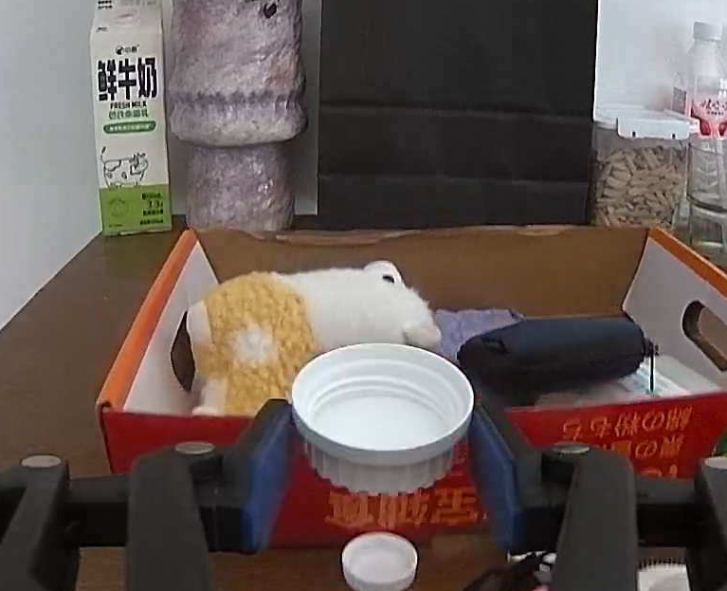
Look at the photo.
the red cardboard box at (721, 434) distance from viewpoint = 0.280 m
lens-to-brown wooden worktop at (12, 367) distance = 0.428 m
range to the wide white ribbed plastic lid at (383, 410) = 0.150 m
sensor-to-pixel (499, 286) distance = 0.491 m
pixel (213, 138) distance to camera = 0.624 m
